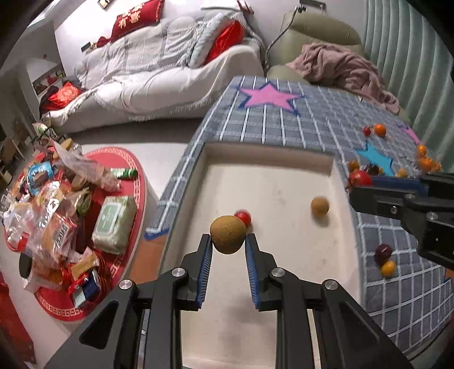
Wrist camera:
Find the true width of the tan round fruit at pixel (227,230). About 0.9 in.
Calculate the distance from the tan round fruit at pixel (227,230) to the blue star at pixel (371,154). Just about 14.5 in.
Estimate how far from the lens the tan round fruit at pixel (227,230) is. It's about 4.3 in away.
Let me know the depth of the blue star at pixel (371,154). Approximately 11.0 in.
